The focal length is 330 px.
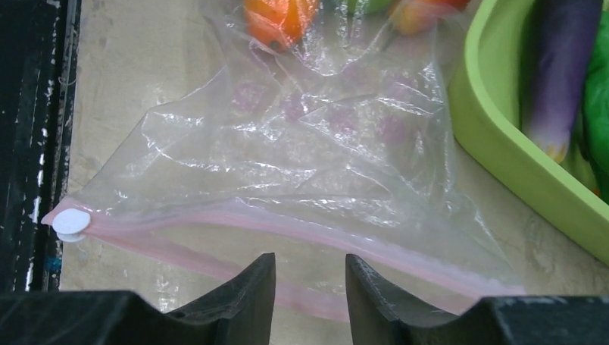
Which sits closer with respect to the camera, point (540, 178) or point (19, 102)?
point (540, 178)

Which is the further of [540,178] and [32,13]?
[32,13]

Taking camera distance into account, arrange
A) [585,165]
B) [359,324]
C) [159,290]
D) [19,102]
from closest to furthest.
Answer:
[359,324]
[159,290]
[19,102]
[585,165]

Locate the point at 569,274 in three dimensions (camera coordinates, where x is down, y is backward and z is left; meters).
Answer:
(0.082, -0.253, -0.213)

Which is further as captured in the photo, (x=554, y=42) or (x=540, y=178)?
(x=554, y=42)

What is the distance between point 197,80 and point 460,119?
20.6cm

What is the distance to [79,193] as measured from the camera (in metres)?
0.178

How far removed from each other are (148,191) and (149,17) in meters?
0.175

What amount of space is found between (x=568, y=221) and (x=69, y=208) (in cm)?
31.3

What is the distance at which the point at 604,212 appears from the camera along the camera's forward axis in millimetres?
182

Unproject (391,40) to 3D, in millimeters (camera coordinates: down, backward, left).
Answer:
(-117, -290, -77)

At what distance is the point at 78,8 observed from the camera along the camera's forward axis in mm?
276

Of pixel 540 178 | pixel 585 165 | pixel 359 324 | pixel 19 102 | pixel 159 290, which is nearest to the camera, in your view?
pixel 359 324

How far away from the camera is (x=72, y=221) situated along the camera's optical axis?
0.166 m

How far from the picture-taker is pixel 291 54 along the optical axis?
10.05 inches

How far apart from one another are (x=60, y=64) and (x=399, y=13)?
274 mm

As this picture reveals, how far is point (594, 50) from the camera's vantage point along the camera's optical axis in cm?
26.6

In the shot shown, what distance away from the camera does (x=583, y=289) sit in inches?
9.88

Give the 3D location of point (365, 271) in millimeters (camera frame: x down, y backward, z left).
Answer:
(33, -109, -21)

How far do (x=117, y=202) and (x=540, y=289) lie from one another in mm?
305

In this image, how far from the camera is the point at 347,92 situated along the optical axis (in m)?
0.274

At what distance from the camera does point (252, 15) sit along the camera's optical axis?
0.774 feet

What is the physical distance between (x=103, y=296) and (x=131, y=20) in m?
0.306
